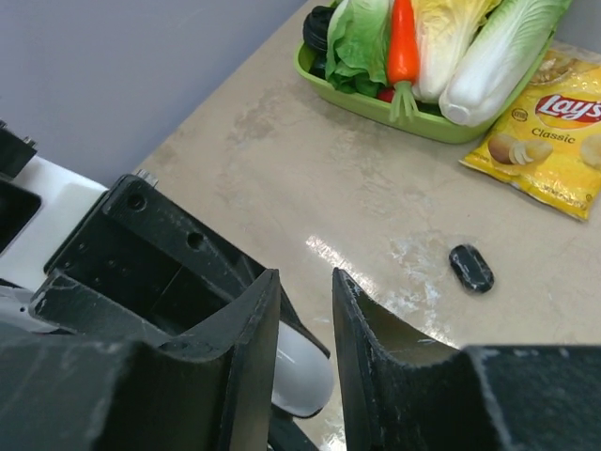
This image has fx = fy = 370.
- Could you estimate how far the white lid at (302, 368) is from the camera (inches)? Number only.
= 5.9
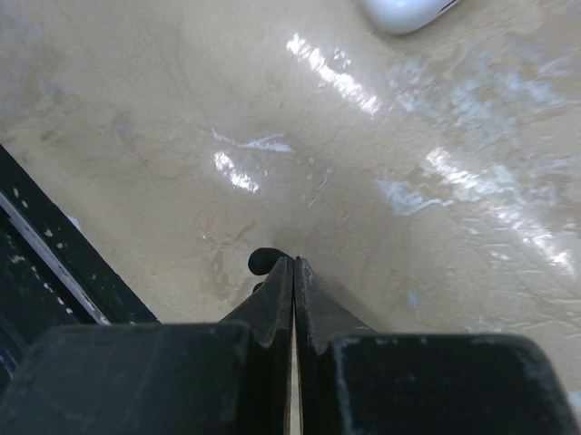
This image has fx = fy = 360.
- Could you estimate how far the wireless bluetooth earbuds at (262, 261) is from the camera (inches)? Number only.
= 7.2
